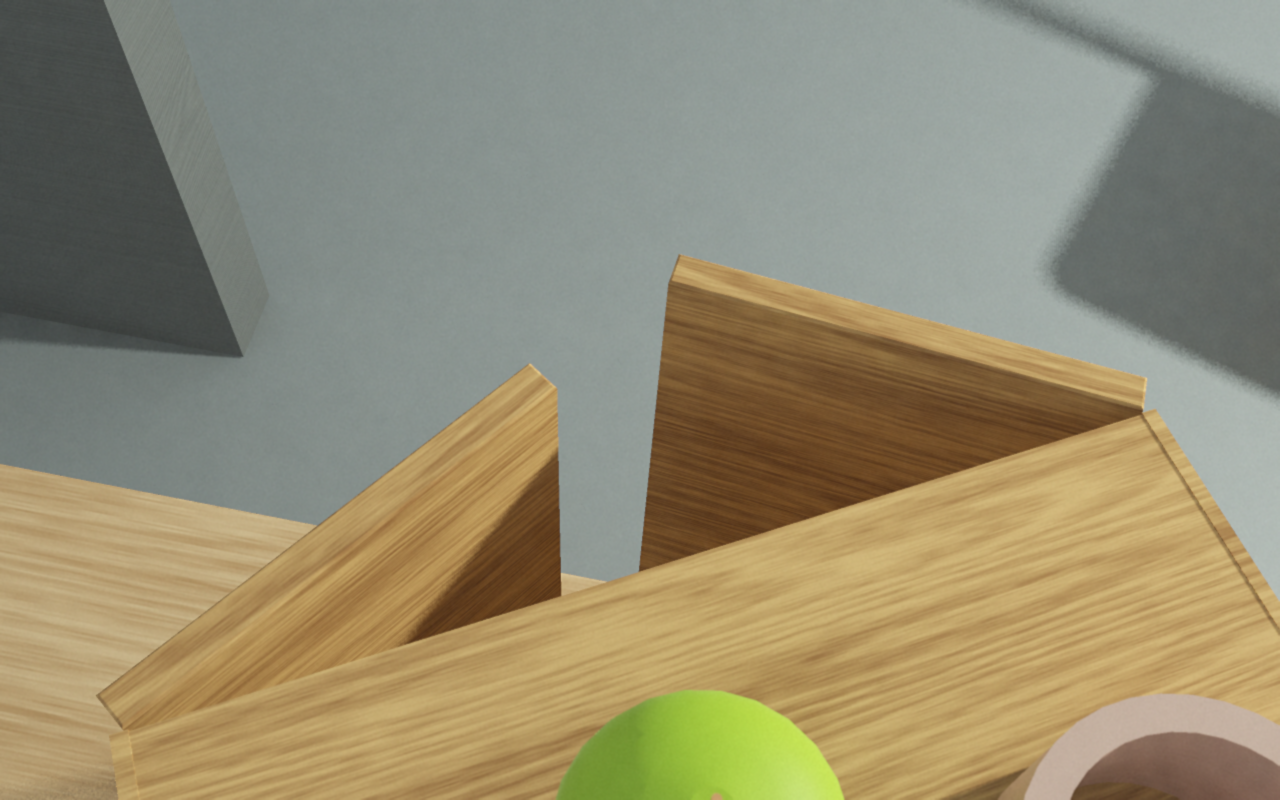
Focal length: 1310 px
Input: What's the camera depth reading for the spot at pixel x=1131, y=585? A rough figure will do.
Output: 41 centimeters
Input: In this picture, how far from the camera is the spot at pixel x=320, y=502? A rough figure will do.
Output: 169 centimeters
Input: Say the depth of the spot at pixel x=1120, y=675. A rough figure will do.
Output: 40 centimeters
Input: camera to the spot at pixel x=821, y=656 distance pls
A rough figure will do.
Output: 40 centimeters
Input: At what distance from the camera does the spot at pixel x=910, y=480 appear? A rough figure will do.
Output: 53 centimeters
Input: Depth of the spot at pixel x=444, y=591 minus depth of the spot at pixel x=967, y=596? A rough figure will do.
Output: 8 centimeters
